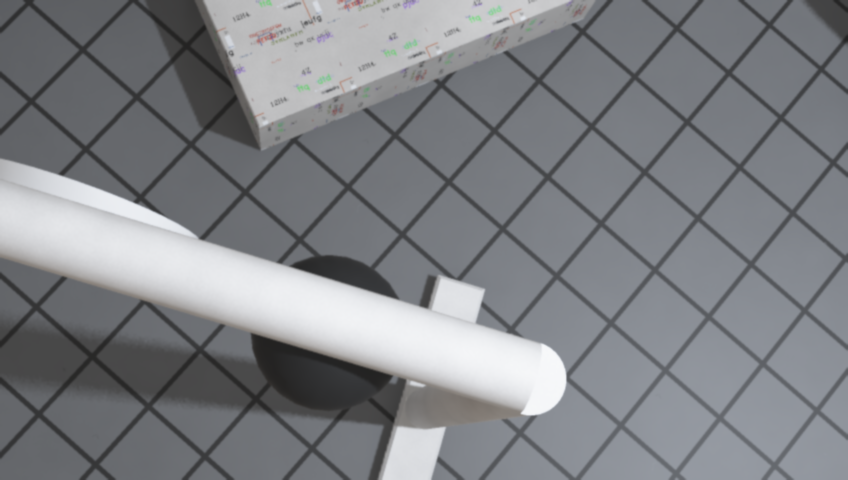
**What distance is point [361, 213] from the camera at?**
76.5 centimeters

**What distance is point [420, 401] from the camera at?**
65.0 centimeters

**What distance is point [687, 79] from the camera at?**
80.3 centimeters

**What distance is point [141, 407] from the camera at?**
73.2 centimeters

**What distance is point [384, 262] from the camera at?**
76.2 centimeters

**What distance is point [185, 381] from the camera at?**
73.7 centimeters

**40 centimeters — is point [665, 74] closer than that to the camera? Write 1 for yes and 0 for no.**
0

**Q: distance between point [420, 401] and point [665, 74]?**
29.2 centimeters

